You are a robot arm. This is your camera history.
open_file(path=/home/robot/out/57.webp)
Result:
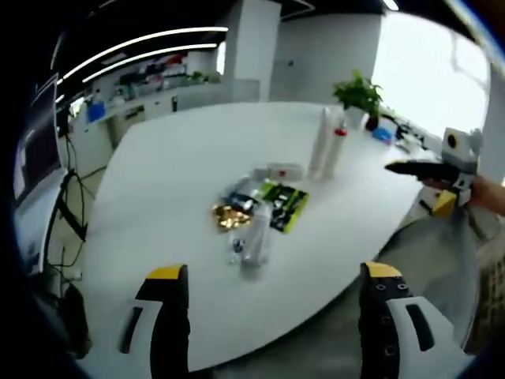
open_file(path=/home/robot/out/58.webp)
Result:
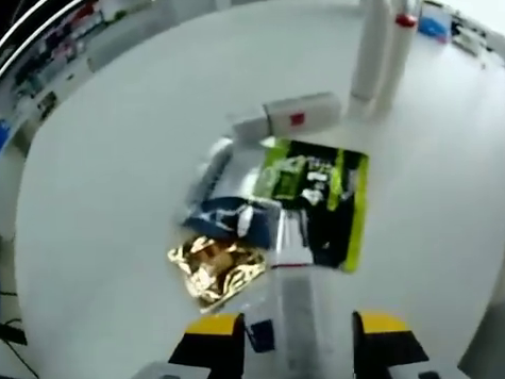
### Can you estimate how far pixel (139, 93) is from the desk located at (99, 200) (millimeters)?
245

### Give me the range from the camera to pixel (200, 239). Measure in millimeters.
182

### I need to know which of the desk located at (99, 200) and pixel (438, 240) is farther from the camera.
desk located at (99, 200)

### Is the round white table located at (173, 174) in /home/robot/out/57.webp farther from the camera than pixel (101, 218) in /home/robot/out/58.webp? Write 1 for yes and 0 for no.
1

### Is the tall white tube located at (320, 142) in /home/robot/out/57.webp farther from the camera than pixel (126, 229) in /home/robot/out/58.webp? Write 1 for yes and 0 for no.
1

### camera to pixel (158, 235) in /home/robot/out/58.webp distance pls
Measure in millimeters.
194

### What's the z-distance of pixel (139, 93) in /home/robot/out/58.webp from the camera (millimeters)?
377

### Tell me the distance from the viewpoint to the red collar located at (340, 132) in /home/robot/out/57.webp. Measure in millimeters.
346

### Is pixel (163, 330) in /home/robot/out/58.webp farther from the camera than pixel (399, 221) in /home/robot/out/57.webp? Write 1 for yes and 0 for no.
0

